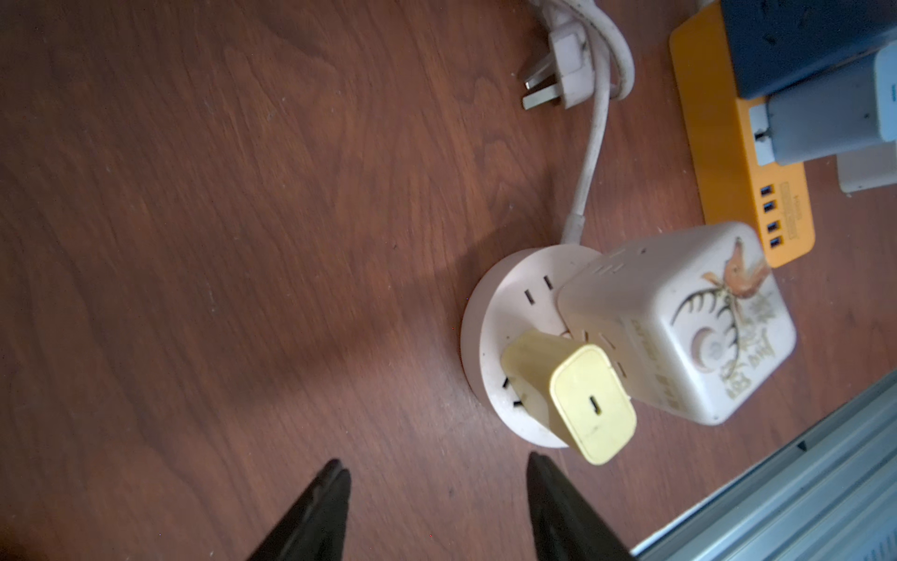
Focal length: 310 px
For this frame, decide whether the end effector is aligned with the round pale pink socket at 504,300 to within 2 cm. (yes/no)
No
Current distance from fingertips to the white cube adapter at 680,320? Use centimeters.
~9.1 cm
How far left or right should I steer the arm to line up with the orange power strip at 729,159? Use centimeters.
Right 18.0 cm
In the eye-in-hand camera, how far vertically is the orange power strip at 729,159 from the gripper's approach line? Use centimeters.
Up 6.6 cm
Left/right offset of the yellow plug at 583,403 with respect to the end effector? Use centimeters.
Right 5.2 cm
